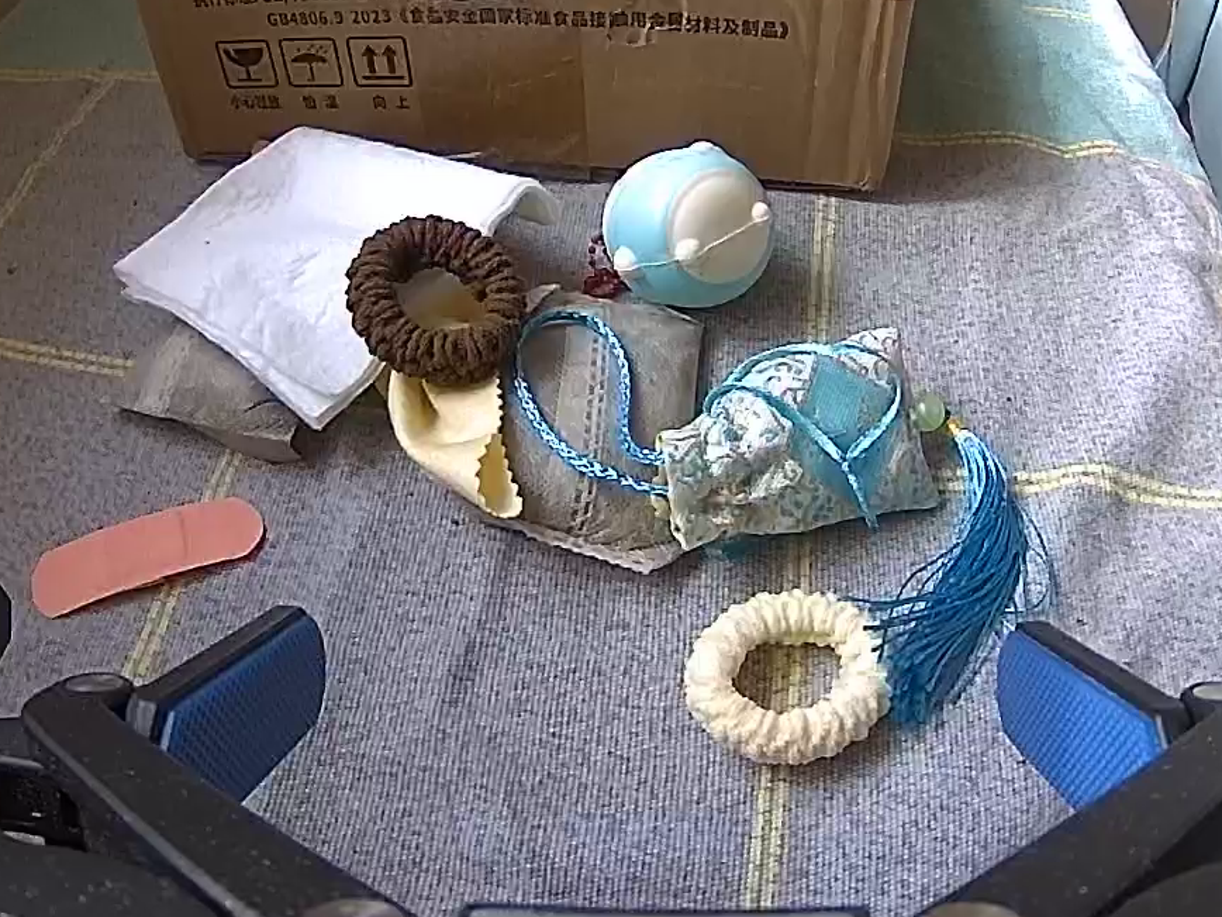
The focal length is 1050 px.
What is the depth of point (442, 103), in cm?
32.6
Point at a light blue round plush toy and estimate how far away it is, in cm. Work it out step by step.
Position in the image: (687, 219)
Edges: (610, 254), (766, 202)
Span in pixels = √((766 − 610)² + (254 − 202)²) = 164 px
True span ≈ 4.5 cm
Distance = focal length × true span / span in pixels = 1050 × 4.5 / 164 = 28.8 cm
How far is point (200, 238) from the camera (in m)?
0.290
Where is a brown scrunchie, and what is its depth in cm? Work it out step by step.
Position in the image: (461, 351)
Edges: (348, 270), (517, 327)
Span in pixels = √((517 − 348)² + (327 − 270)²) = 178 px
True span ≈ 4.5 cm
Distance = focal length × true span / span in pixels = 1050 × 4.5 / 178 = 26.5 cm
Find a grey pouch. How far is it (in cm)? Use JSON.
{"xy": [187, 383], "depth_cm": 26.5}
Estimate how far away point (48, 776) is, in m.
0.075
